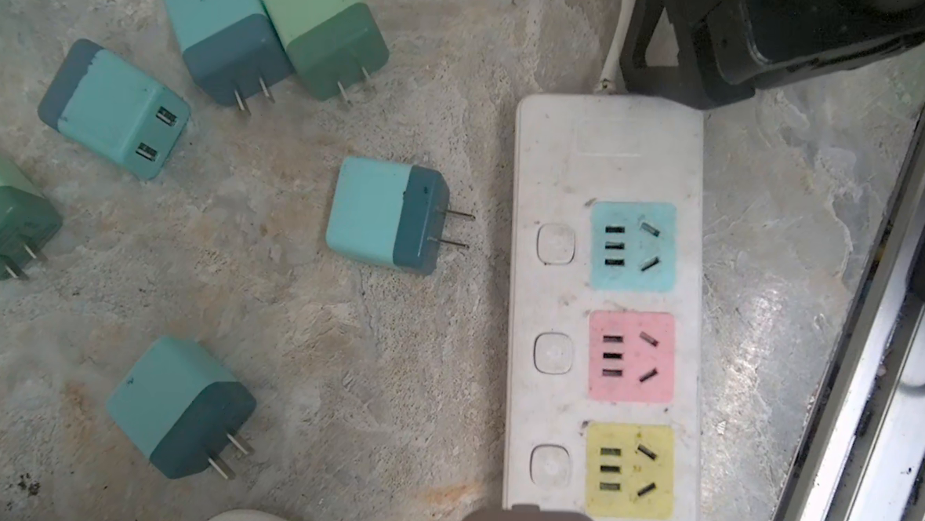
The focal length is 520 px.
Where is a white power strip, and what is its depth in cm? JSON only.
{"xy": [607, 225], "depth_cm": 21.6}
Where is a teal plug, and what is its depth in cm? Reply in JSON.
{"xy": [179, 405], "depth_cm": 22.3}
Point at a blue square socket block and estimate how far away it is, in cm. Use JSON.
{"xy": [106, 104], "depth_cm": 23.5}
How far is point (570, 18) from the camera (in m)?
0.255
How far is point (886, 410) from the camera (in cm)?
23.3
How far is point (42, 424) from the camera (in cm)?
25.3
